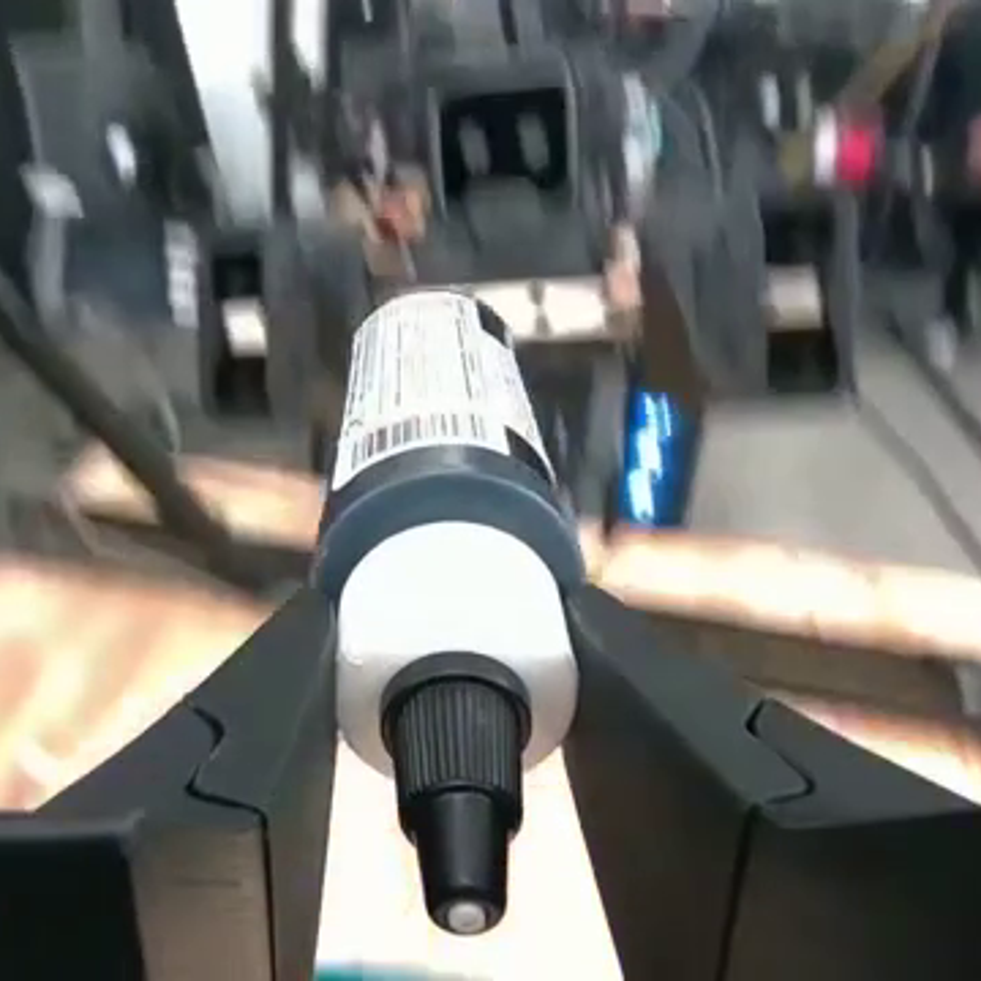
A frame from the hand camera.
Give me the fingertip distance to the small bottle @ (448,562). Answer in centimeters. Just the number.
1.7
